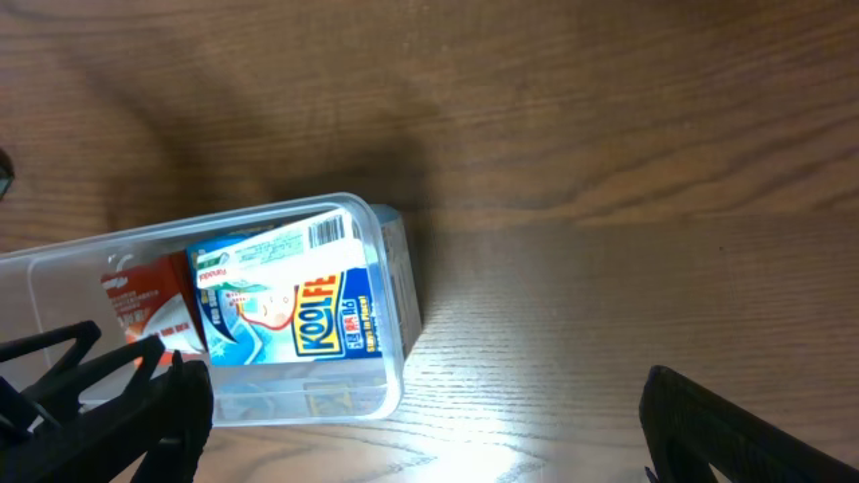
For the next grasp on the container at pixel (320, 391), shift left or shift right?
Left, as far as I can tell.

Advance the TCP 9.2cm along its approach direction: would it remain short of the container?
yes

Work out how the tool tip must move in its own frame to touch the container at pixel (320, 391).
You'd move 7.8cm to the left, 16.1cm down and 17.0cm forward.

